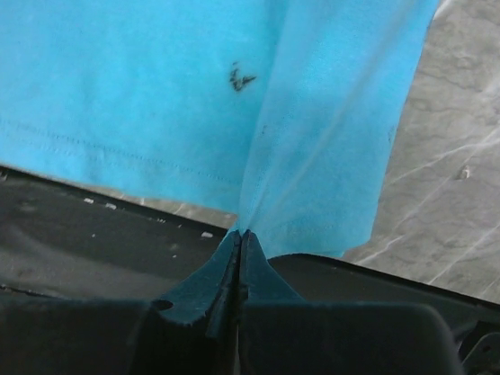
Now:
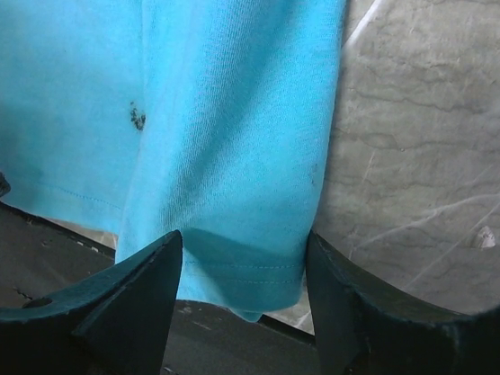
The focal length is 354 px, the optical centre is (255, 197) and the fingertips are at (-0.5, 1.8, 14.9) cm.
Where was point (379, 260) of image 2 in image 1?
[401, 192]
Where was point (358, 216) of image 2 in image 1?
[395, 160]
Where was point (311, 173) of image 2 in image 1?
[389, 132]
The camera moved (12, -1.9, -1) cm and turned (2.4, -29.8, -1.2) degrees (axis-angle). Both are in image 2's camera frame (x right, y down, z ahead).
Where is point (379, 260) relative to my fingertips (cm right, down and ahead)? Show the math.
Match in image 1: (401, 192)
Lens distortion: small
With the camera's turn undone = (401, 192) rotated by (-2.4, 29.8, 1.2) degrees = (712, 216)
Shift in x = 712 - 379 = 333 px
Pixels from centre = 712 - 255 = 457 px
Depth = (focal length × move right - pixels from centre × move ahead) / shift = (354 × 12 - 457 × (-1)) / 333 = (4248 - (-457)) / 333 = 4705 / 333 = 14.1 cm
Right of the camera = (x - centre x) × depth / focal length = (379 - 255) × 14.1 / 354 = 4.9 cm
Down from the camera = (y - centre y) × depth / focal length = (260 - 197) × 14.1 / 354 = 2.5 cm
From the fingertips = (right, down, depth) - fingertips = (4.9, 2.5, 14.1) - (-0.5, 1.8, 14.9) = (5.4, 0.7, -0.8) cm
Between the fingers? no
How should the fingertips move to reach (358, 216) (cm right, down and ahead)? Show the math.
Match in image 1: (395, 160)
Lens distortion: small
With the camera's turn undone = (395, 160) rotated by (-2.4, 29.8, 1.2) degrees = (698, 168)
Shift in x = 698 - 358 = 340 px
Pixels from centre = 698 - 255 = 443 px
Depth = (focal length × move right - pixels from centre × move ahead) / shift = (354 × 12 - 443 × (-1)) / 340 = (4248 - (-443)) / 340 = 4691 / 340 = 13.8 cm
Right of the camera = (x - centre x) × depth / focal length = (358 - 255) × 13.8 / 354 = 4.0 cm
Down from the camera = (y - centre y) × depth / focal length = (216 - 197) × 13.8 / 354 = 0.7 cm
From the fingertips = (right, down, depth) - fingertips = (4.0, 0.7, 13.8) - (-0.5, 1.8, 14.9) = (4.5, -1.1, -1.1) cm
Between the fingers? maybe
